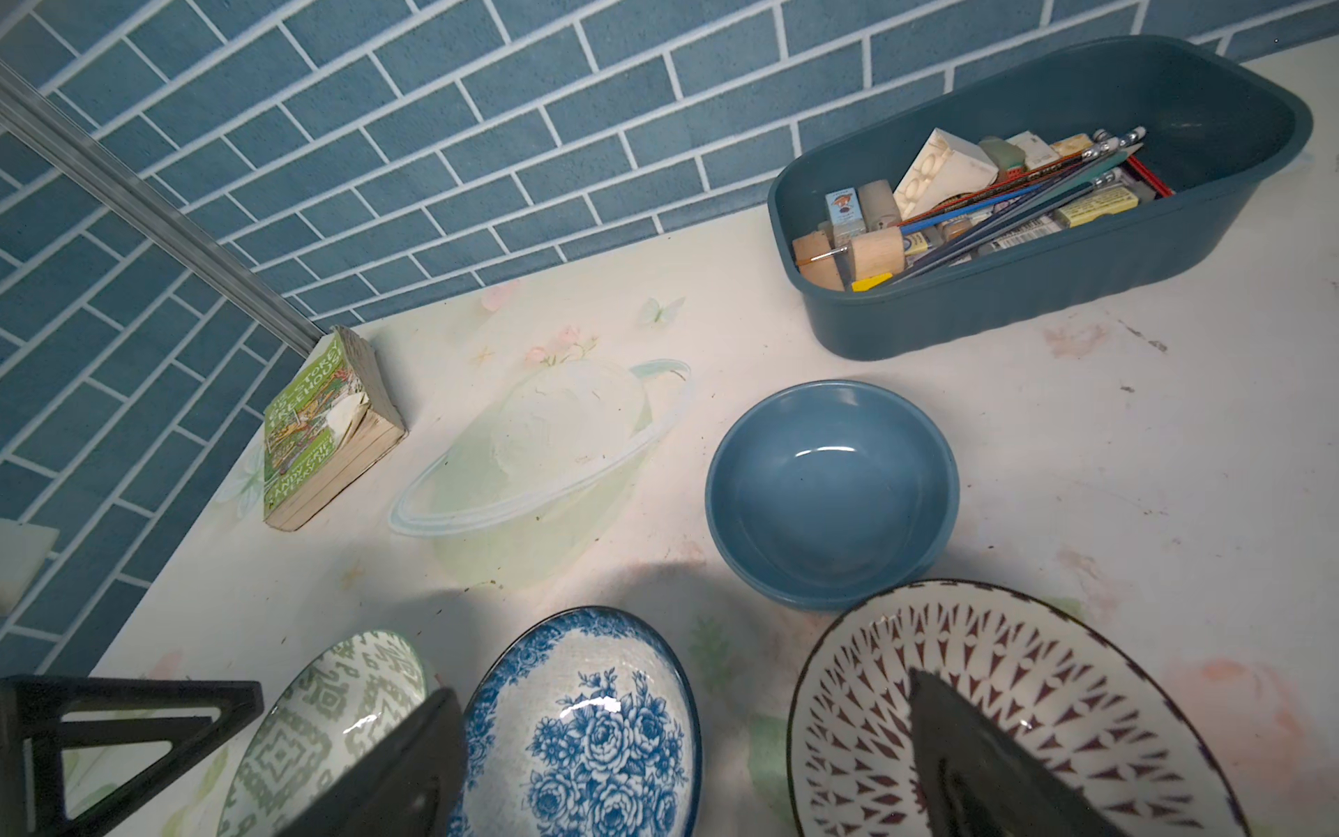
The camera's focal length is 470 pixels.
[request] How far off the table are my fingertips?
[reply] roughly 15.1 centimetres
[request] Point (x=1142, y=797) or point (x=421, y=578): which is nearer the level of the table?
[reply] point (x=421, y=578)
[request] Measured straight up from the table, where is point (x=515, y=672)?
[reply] roughly 5.1 centimetres
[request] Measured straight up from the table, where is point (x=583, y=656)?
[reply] roughly 3.5 centimetres
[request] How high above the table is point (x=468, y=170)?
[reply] roughly 10.2 centimetres
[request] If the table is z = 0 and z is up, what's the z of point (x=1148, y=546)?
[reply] roughly 0.0 centimetres
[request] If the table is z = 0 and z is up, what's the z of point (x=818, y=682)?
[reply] roughly 5.7 centimetres
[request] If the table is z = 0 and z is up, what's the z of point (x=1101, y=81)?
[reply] roughly 5.3 centimetres
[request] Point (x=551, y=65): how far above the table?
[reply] roughly 15.1 centimetres
